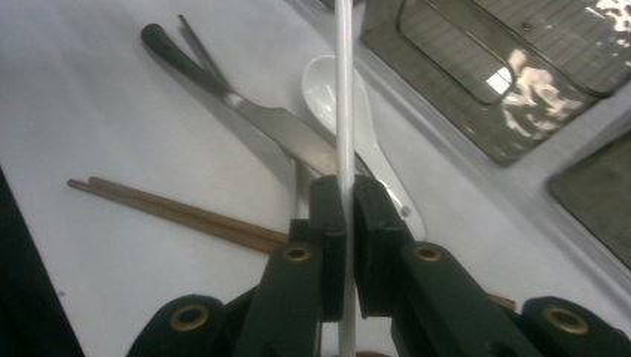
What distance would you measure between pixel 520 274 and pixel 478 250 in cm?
2.6

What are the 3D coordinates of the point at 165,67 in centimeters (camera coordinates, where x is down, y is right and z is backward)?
(-8.0, -10.8, -23.3)

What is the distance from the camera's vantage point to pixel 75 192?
0.190m

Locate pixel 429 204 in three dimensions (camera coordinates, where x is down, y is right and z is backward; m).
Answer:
(0.016, 0.071, -0.202)

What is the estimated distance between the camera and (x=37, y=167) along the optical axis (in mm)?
195

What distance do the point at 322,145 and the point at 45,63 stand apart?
0.691ft

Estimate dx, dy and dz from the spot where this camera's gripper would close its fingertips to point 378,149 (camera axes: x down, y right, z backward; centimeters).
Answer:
(-2.5, 3.1, -8.9)

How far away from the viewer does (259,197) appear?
0.645 ft

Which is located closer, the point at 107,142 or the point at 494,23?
the point at 494,23

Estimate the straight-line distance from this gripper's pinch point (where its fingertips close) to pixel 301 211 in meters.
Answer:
0.084

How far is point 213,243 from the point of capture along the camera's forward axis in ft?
0.600

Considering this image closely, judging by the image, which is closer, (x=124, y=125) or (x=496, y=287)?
(x=496, y=287)

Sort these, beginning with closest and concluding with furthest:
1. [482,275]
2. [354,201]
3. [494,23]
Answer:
[354,201]
[494,23]
[482,275]

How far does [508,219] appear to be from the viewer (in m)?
0.201

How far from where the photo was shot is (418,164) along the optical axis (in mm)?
213

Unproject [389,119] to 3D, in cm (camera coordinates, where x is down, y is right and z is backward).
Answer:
(-4.1, 5.2, -22.7)

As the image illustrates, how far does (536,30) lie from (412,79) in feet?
0.451

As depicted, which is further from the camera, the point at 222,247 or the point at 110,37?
the point at 110,37

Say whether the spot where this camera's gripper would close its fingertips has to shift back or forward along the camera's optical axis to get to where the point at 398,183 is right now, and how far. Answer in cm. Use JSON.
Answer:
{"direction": "forward", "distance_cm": 8.0}

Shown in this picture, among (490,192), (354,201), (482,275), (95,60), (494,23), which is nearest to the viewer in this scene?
(354,201)

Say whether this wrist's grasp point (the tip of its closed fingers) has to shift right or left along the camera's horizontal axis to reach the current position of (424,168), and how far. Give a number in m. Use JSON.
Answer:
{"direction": "right", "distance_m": 0.063}

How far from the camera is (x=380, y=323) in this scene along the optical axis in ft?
0.561

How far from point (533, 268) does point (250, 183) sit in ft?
0.577

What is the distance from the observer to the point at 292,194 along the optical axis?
19.9 centimetres

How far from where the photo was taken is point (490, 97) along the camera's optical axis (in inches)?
7.48

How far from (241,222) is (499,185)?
166 mm

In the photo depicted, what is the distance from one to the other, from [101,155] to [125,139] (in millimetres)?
17
